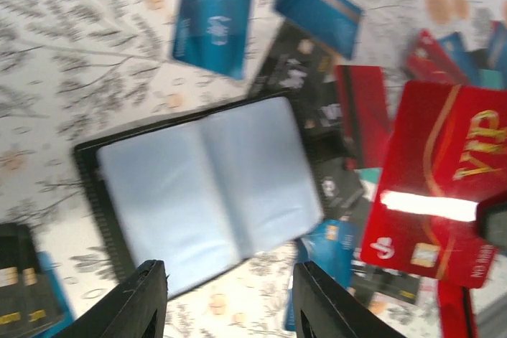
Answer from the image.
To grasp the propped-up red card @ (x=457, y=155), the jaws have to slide right.
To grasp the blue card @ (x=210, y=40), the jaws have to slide left.
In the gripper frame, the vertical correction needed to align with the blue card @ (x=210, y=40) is 5.9 centimetres up.
